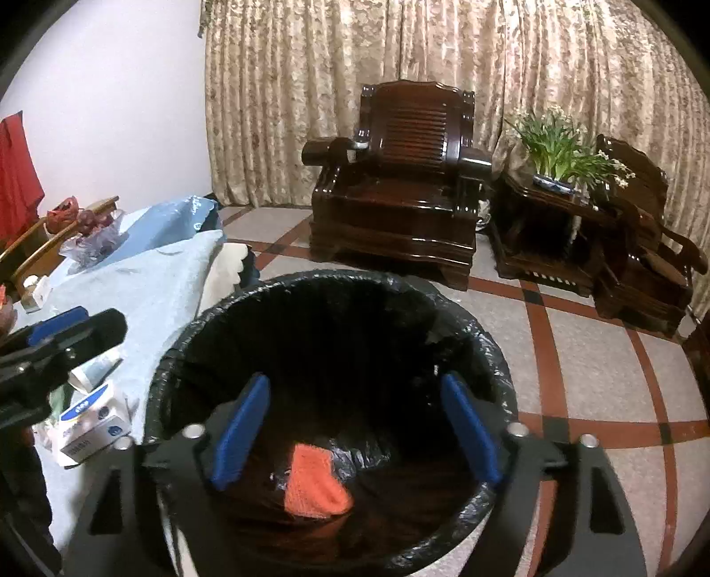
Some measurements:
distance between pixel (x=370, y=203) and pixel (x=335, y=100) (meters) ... 1.2
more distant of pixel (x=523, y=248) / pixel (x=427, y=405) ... pixel (x=523, y=248)
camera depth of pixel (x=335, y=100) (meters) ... 1.6
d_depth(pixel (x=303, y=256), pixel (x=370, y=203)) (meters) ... 0.3
